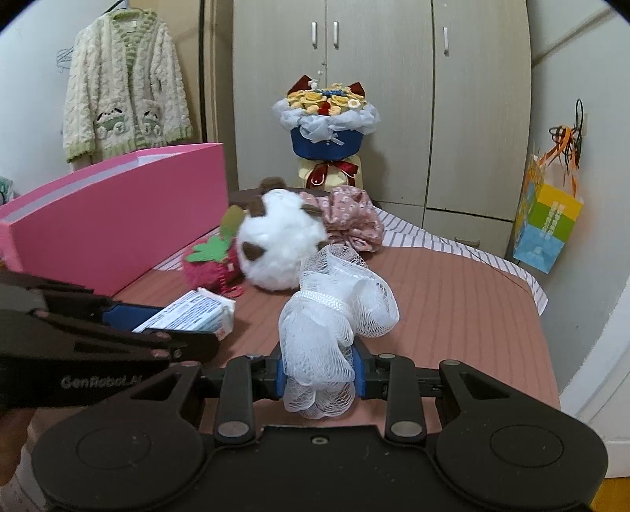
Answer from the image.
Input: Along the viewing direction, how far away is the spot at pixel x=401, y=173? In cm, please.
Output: 91.6
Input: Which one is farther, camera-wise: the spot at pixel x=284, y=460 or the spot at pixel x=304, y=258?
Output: spot at pixel x=304, y=258
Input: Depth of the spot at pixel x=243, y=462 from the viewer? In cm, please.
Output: 4.8
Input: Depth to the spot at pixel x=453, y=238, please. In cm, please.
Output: 97.9
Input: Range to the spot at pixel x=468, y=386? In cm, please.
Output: 8.0
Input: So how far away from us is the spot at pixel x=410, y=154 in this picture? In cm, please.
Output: 87.3
